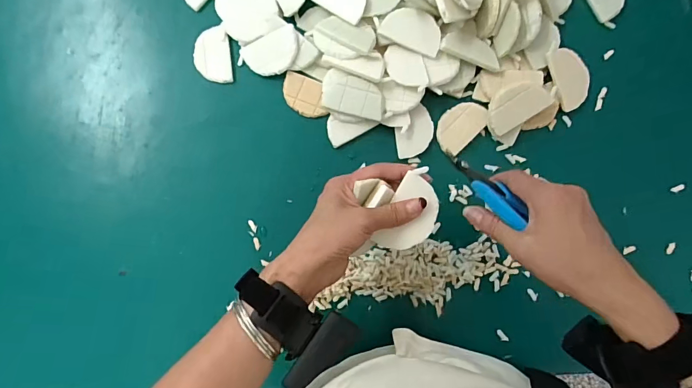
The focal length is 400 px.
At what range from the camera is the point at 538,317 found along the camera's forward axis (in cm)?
44.1

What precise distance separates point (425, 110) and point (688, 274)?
1.101ft

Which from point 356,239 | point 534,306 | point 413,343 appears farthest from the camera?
point 534,306

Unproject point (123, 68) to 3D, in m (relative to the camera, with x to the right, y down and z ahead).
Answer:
(-0.265, -0.149, 0.475)

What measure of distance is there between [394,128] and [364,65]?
7.7 cm

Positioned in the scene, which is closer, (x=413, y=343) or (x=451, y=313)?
(x=413, y=343)

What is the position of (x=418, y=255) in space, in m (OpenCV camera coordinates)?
(0.081, 0.068, 0.451)

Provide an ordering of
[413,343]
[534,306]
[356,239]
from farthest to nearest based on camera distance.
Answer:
[534,306], [413,343], [356,239]

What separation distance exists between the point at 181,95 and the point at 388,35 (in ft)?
0.822

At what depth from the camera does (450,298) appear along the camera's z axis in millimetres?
447

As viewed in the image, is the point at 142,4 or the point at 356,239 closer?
the point at 356,239

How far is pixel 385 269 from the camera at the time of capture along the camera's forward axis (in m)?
0.447

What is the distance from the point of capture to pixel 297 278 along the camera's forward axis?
12.44 inches

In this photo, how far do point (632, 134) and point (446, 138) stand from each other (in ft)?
0.691

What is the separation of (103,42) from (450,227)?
464 millimetres

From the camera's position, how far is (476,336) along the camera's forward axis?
1.457ft

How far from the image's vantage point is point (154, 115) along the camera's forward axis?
1.544ft

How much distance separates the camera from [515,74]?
17.81 inches

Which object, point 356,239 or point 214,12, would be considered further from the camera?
point 214,12

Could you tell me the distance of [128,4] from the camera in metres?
0.480

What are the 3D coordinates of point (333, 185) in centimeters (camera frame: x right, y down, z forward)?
(-1.1, -0.8, 35.5)

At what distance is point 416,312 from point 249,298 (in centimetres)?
20.7

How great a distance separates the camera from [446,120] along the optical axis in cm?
46.1
